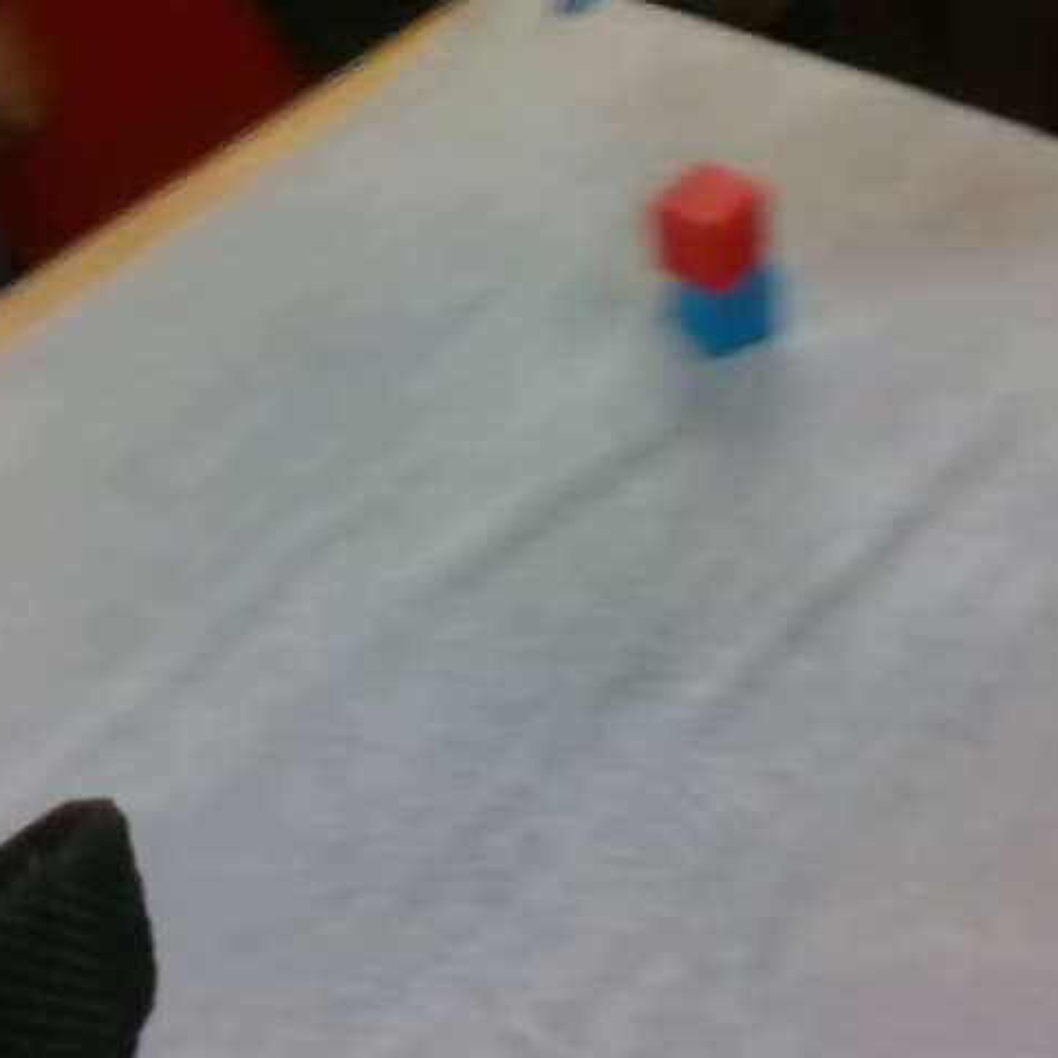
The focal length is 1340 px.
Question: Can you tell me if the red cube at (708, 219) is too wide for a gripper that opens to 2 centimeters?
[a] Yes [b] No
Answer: a

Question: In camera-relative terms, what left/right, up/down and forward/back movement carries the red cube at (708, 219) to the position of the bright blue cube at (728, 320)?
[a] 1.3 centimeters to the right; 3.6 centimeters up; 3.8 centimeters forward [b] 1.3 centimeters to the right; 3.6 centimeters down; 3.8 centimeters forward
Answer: b

